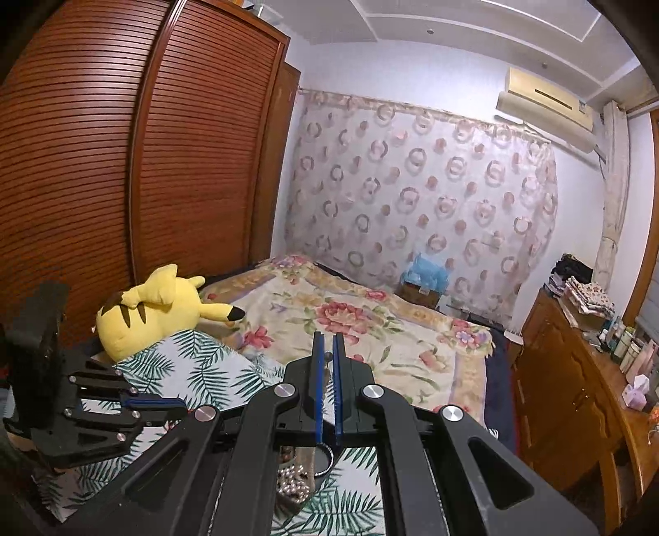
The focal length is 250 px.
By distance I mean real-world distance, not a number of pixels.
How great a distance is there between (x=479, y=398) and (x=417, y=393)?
28.4 cm

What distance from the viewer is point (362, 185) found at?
199.9 cm

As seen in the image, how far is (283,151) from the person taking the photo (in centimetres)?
216.2

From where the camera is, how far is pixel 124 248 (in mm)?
770

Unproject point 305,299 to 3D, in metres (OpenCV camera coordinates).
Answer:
(-0.116, 0.110, 1.288)

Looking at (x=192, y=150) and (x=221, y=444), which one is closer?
(x=221, y=444)

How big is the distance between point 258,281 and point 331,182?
1246 millimetres

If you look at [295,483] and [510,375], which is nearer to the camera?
[295,483]

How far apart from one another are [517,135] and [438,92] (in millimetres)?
716

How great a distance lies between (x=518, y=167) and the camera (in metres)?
1.38

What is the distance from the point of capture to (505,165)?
143.5cm

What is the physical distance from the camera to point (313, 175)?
7.062ft

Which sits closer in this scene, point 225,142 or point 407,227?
point 225,142

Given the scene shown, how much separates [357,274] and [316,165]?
104.1 cm

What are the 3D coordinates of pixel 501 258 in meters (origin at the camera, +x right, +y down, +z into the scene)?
(1.343, -0.152, 1.634)

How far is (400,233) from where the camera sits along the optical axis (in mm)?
1987

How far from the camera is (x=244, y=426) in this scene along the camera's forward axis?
0.06 m

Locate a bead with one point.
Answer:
(328, 356)
